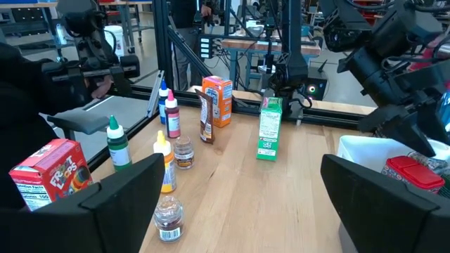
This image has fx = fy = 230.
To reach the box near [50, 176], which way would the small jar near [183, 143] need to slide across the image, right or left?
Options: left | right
left
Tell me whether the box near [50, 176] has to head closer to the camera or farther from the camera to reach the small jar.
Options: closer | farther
farther
